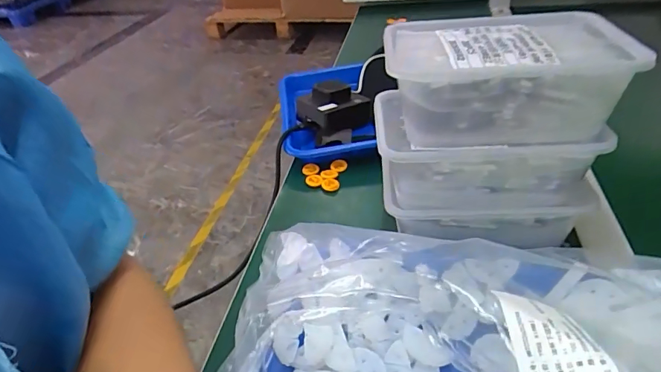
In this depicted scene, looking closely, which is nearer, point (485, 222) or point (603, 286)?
point (603, 286)

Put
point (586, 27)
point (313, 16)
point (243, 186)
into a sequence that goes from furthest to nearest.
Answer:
point (313, 16) > point (243, 186) > point (586, 27)

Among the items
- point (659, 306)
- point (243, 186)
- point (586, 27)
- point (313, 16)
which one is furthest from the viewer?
point (313, 16)

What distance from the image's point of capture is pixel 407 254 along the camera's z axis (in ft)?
1.150

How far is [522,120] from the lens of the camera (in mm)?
313

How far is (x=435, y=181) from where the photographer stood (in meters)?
0.346

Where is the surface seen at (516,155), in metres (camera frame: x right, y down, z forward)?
(0.136, -0.022, 0.326)

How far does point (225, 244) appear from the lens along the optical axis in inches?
55.50

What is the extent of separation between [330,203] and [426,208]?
0.148 m

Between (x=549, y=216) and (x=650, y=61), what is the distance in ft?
0.437

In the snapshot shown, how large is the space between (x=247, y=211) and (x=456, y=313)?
1236mm

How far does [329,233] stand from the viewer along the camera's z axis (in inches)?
14.69

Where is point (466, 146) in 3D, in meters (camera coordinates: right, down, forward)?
(0.101, -0.029, 0.333)

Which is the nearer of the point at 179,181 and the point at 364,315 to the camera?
the point at 364,315

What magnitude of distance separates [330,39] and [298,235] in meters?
2.432

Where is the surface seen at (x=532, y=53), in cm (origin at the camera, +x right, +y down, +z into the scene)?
(13.8, -9.0, 30.5)

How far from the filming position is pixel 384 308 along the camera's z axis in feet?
1.115

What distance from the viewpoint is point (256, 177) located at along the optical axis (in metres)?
1.714

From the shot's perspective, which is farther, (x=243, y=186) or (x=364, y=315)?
(x=243, y=186)

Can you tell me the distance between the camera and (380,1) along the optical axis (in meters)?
1.041

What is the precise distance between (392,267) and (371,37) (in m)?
0.928

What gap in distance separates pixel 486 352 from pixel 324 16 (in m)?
2.534

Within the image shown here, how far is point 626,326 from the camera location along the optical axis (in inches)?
11.61
